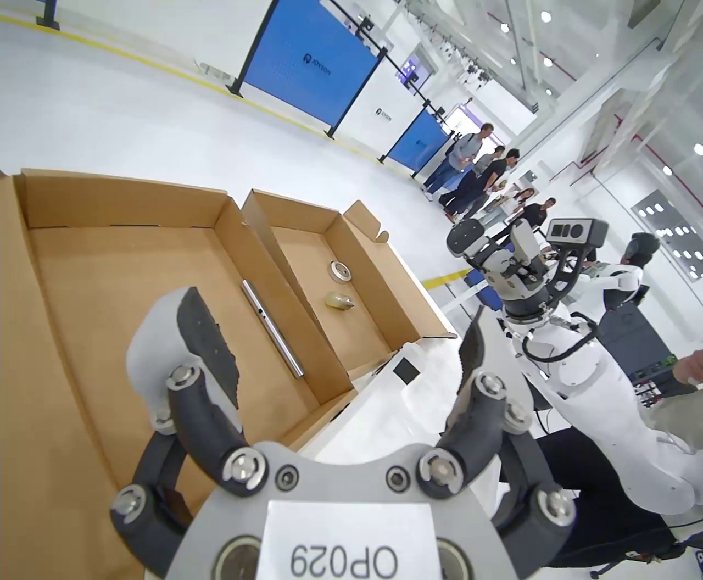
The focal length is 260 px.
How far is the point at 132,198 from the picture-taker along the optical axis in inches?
11.01

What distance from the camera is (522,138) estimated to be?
171.99 inches

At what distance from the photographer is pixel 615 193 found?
4697mm

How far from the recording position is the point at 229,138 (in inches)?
77.18

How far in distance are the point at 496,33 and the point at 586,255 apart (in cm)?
692.6

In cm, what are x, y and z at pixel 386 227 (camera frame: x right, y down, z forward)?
(50.3, -74.4, 292.0)

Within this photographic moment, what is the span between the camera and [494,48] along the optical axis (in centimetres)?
465.3

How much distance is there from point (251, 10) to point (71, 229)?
113.03 inches

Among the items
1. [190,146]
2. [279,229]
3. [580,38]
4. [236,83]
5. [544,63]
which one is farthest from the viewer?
[544,63]

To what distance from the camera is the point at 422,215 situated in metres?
4.32

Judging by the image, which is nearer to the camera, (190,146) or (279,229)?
(279,229)

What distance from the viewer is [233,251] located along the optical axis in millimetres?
374

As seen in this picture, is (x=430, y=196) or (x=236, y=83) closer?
(x=236, y=83)

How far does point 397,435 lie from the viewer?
0.38m

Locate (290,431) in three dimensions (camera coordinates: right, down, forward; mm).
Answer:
(-56, 151, 286)

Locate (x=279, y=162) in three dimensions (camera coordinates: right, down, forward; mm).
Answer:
(-535, -1140, 2249)

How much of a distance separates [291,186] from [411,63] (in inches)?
184.47

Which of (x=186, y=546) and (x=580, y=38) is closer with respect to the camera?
(x=186, y=546)

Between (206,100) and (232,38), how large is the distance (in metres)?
0.64

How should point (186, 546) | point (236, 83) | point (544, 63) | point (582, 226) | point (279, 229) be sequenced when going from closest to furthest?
point (186, 546) → point (582, 226) → point (279, 229) → point (236, 83) → point (544, 63)

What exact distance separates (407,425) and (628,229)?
6836mm

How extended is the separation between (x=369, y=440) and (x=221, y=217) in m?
0.37

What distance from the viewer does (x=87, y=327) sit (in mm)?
223
